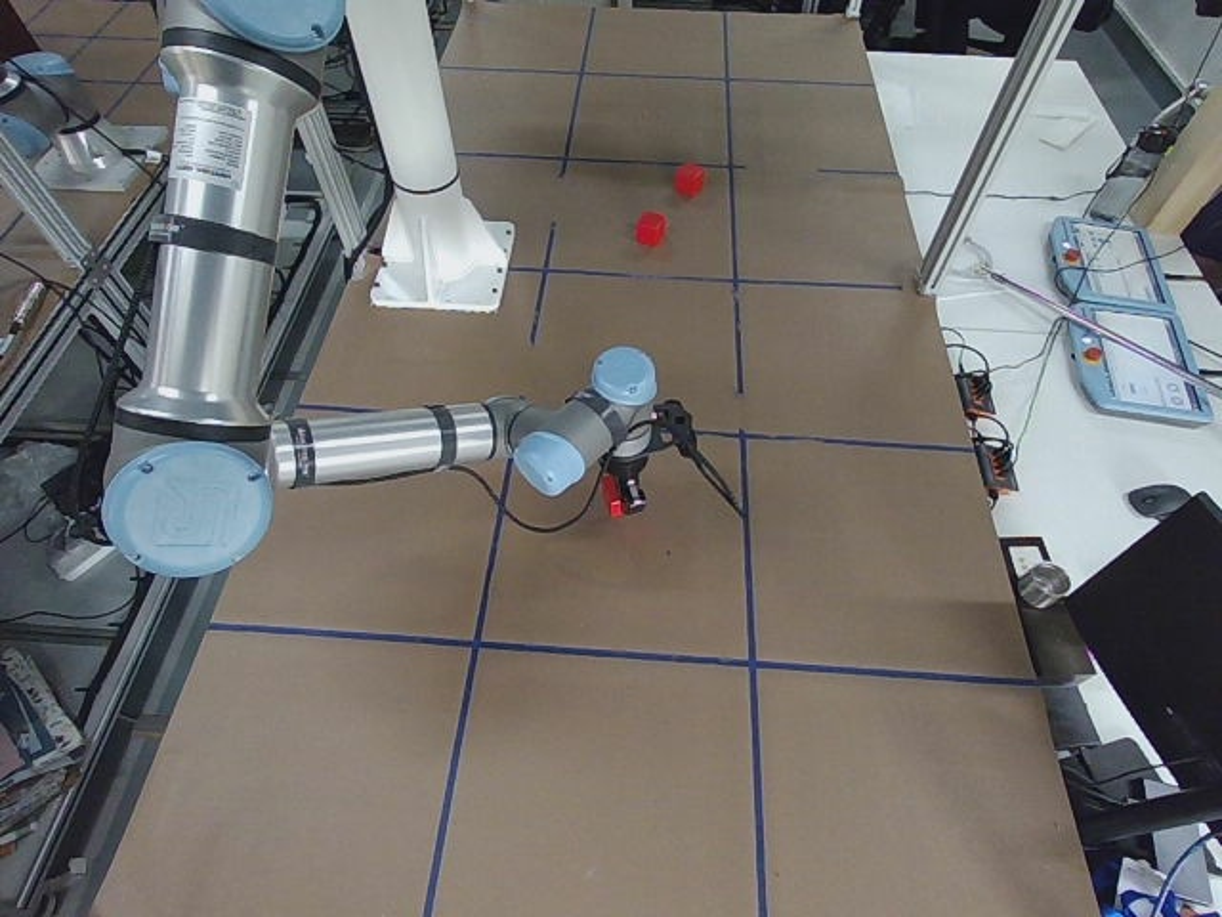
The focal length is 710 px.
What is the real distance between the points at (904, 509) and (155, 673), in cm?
186.9
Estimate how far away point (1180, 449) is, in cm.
134.9
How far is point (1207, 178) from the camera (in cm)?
160.4
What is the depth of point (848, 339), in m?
1.372
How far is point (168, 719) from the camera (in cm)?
96.6
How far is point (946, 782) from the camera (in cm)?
91.6
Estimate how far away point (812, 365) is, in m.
1.333
